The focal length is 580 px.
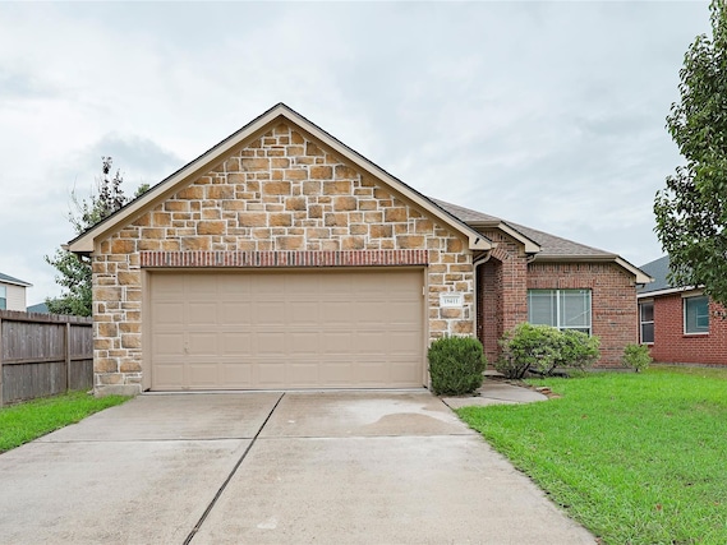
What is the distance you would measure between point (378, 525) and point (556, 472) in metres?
1.95

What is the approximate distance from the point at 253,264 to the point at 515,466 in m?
6.77

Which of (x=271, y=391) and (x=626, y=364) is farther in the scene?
(x=626, y=364)

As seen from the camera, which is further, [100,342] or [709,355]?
[709,355]

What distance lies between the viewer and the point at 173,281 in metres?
11.4

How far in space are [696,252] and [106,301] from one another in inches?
401

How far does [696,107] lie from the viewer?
902 cm

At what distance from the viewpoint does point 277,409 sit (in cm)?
940

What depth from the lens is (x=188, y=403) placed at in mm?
10088

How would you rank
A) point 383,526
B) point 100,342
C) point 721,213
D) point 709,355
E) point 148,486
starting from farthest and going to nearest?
point 709,355, point 100,342, point 721,213, point 148,486, point 383,526

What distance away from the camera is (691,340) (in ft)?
66.3

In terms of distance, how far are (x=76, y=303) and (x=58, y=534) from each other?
56.0 feet

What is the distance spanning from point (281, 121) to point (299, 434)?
6436 millimetres

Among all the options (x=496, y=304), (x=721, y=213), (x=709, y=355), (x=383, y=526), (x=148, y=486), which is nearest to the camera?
(x=383, y=526)

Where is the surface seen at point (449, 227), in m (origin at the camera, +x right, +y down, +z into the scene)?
(1.66, -0.87, 11.31)

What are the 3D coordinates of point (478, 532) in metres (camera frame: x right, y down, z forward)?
(0.82, 1.86, 4.16)

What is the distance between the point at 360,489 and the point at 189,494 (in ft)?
4.88

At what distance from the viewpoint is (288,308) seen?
454 inches

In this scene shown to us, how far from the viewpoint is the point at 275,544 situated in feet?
13.1

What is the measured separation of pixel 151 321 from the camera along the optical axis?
37.4ft

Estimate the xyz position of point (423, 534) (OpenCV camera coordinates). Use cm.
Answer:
(43, 187, 415)

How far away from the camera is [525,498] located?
4859 millimetres

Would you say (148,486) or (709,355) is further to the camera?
(709,355)
